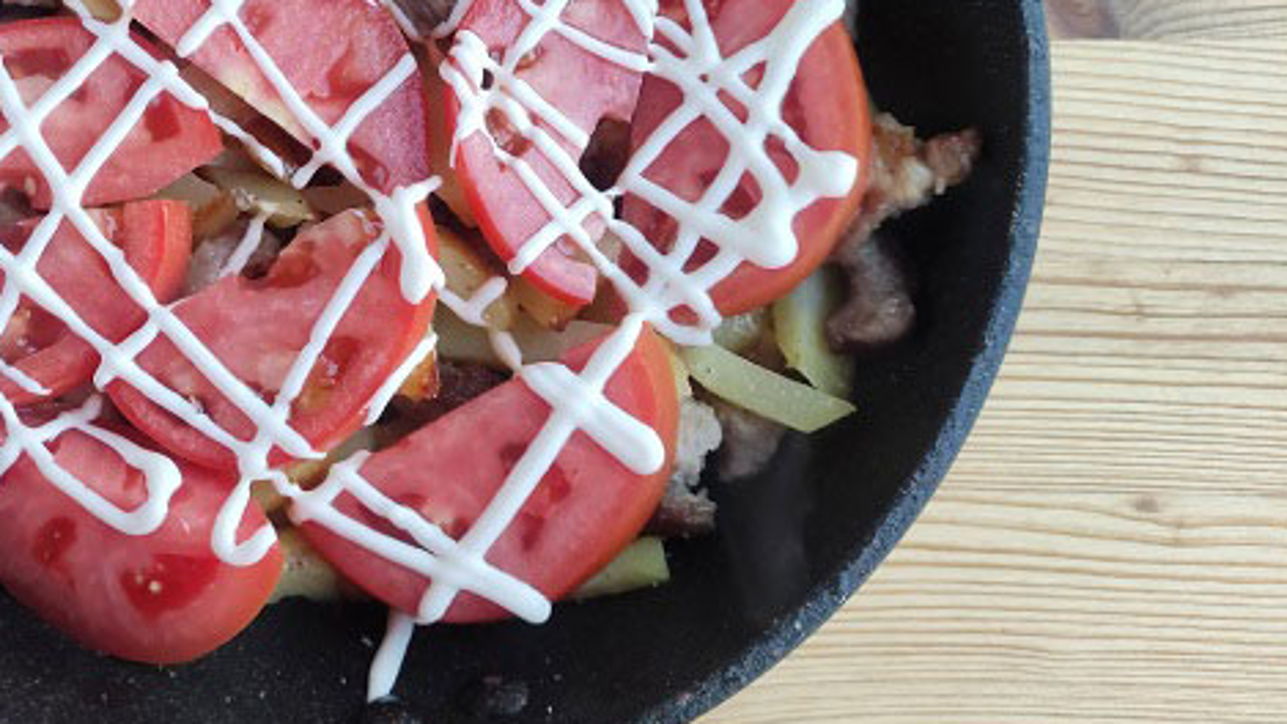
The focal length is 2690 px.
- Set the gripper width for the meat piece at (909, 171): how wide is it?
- 0.017m
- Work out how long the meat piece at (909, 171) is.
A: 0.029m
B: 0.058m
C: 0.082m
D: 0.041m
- A
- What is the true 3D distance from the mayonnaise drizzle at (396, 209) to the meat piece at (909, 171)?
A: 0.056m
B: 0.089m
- B
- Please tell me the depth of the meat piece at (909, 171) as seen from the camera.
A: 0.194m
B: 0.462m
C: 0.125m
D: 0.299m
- B
